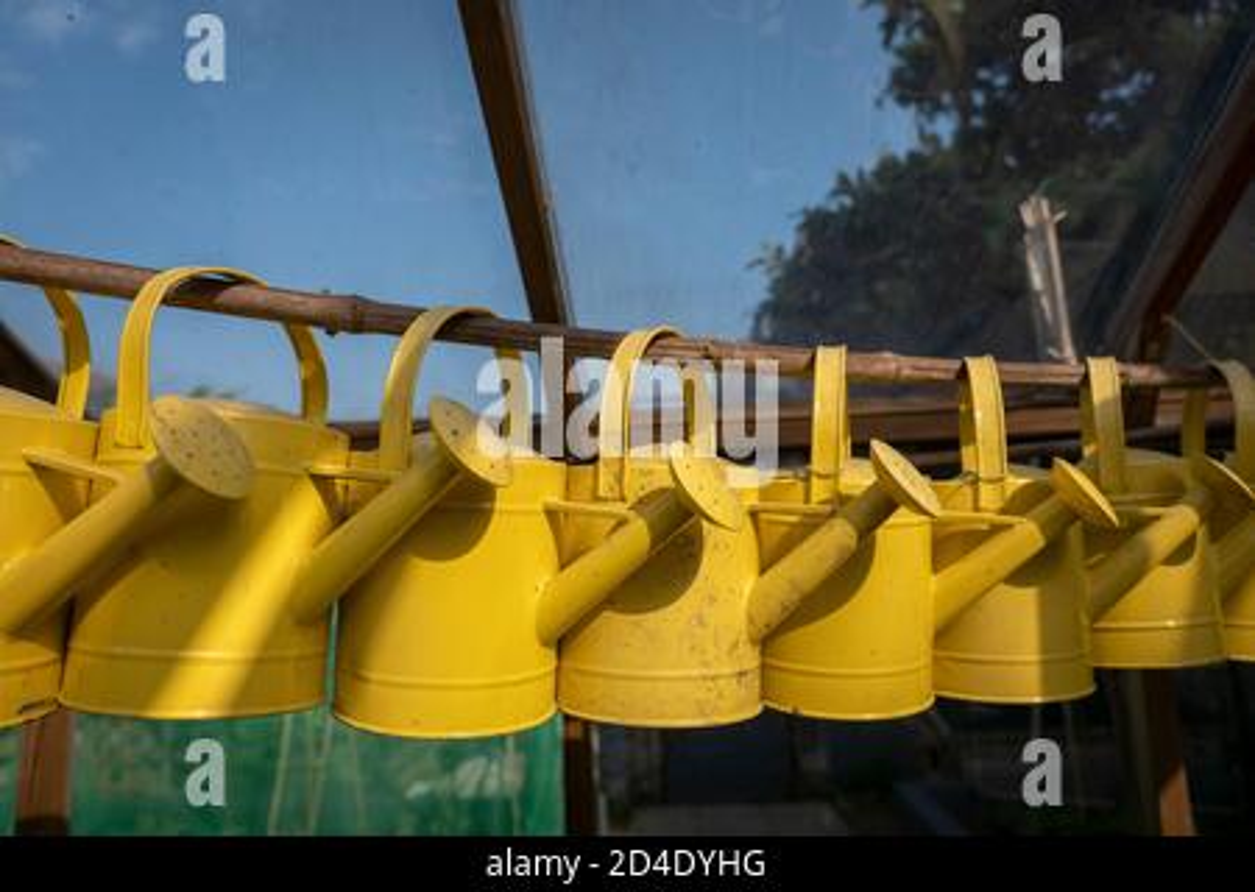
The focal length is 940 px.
**Question:** What distance is there between the yellow watering can at (x=207, y=547) and the spot at pixel (x=168, y=433) in cm? Roughly is fine. Tell me briefly.
**Answer:** Best guess: 9 centimetres.

**Question:** Tell me how far into the scene the watering can spout at (x=402, y=505) sits, measured from the camera. [cm] Roughly is fine. Tell me briefly.
**Answer:** Depth: 56 centimetres.

**Question:** How far does the camera sit from the spot at pixel (x=489, y=667) in cm? Roughly is fine. Tell me briefly.
**Answer:** Estimated at 60 centimetres.

**Question:** How far away does the watering can handle at (x=143, y=355) sit from the point where this was shot in cm? Roughly is fine. Tell me briefly.
**Answer:** Maybe 57 centimetres.

**Question:** Which object lies further away from the lens, the spot at pixel (x=168, y=433) or the spot at pixel (x=305, y=308)? Tell me briefly.
**Answer:** Looks like the spot at pixel (x=305, y=308).

**Question:** What's the range from the camera to the yellow watering can at (x=207, y=547) in cm? Roughly is fine. Tell me briefly.
**Answer:** Roughly 57 centimetres.

**Question:** Depth of the spot at pixel (x=408, y=689) from the viewer in cm? Roughly is fine. Tell me briefly.
**Answer:** Roughly 60 centimetres.

